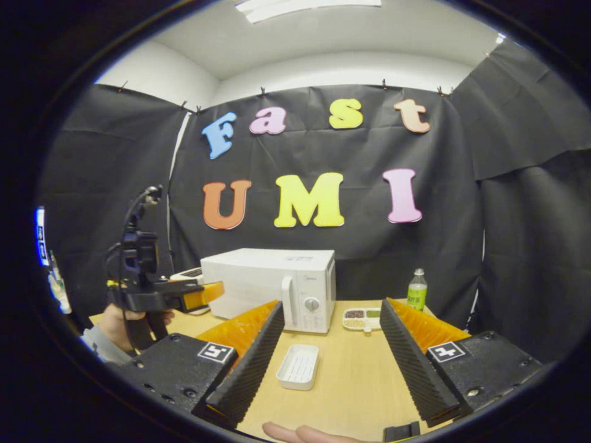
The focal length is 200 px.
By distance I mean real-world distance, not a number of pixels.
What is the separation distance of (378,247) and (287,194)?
517 millimetres

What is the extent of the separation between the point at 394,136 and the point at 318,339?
1038 millimetres

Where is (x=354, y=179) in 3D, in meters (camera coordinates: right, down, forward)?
(0.272, -0.225, 0.871)

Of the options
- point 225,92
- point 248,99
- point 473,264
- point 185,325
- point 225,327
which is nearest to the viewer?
point 225,327

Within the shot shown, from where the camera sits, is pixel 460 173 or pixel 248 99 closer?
pixel 460 173

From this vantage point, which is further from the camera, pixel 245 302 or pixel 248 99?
pixel 248 99

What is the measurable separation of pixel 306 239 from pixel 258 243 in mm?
251

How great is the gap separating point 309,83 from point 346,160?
2.521 ft

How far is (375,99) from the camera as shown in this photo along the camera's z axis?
2.842ft

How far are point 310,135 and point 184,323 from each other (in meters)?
1.120

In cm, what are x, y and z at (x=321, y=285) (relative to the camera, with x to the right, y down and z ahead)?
(6.5, 19.3, 49.2)

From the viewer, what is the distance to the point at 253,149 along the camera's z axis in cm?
102.6

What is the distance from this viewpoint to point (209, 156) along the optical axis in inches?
41.32

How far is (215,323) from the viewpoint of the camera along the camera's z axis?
1.809ft

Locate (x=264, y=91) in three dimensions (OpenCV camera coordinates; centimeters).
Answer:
(-25.5, -99.6, 106.1)

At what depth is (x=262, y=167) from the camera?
1.008m

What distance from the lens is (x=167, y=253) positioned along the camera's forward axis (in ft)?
3.046

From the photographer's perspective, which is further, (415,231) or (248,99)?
(248,99)

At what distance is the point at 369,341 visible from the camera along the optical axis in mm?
424

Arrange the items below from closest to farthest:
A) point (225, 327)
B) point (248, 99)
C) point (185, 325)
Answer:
point (225, 327)
point (185, 325)
point (248, 99)

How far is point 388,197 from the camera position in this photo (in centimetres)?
80.7

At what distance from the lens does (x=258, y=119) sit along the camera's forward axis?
102.4cm

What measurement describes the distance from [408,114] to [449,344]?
46.02 inches
